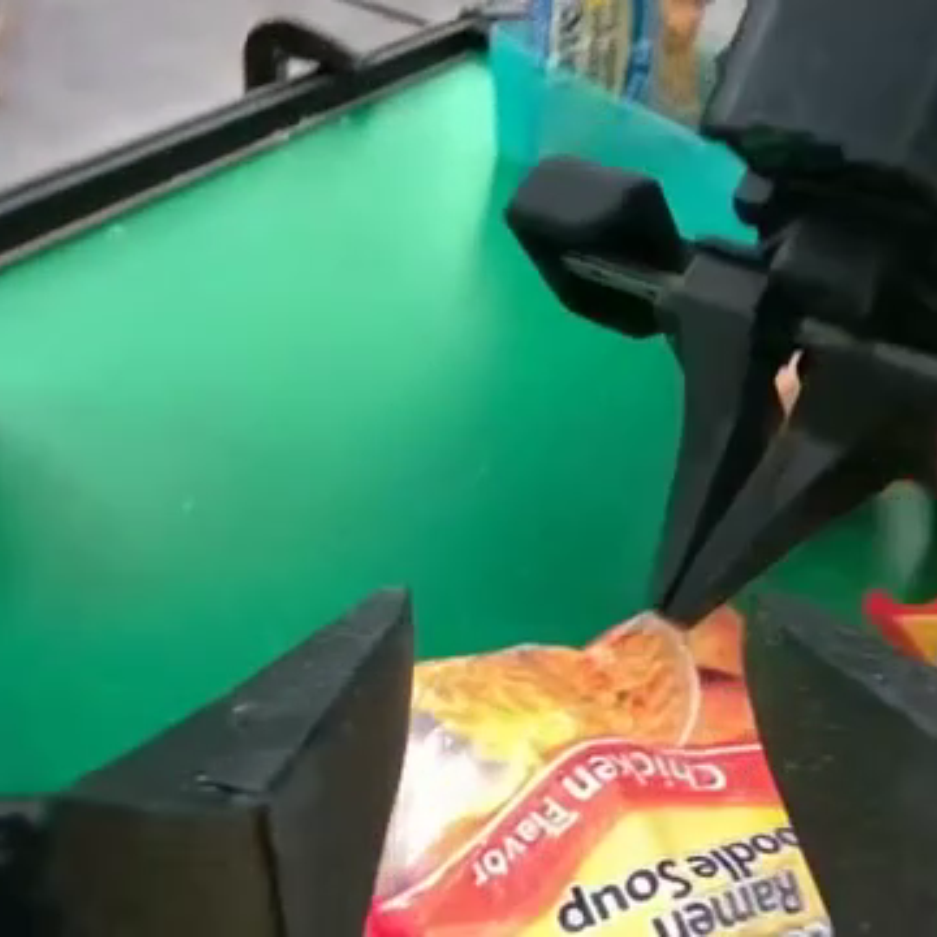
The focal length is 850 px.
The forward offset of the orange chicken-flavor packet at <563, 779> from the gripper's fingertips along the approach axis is 6.9 centimetres.
